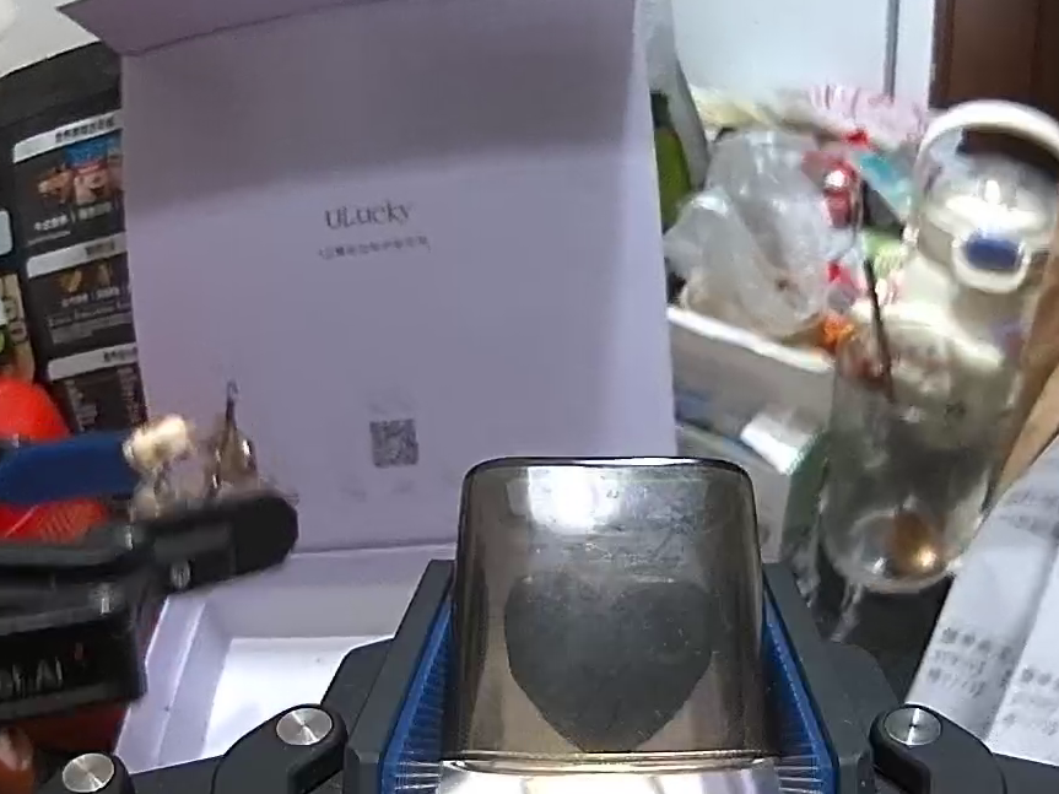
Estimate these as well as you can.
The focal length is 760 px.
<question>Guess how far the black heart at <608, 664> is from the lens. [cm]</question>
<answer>9.4 centimeters</answer>
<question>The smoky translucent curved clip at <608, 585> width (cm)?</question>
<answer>4.3 centimeters</answer>
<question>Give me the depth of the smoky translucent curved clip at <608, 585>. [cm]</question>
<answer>9.9 centimeters</answer>
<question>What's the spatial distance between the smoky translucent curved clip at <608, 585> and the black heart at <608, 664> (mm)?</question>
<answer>11 millimeters</answer>
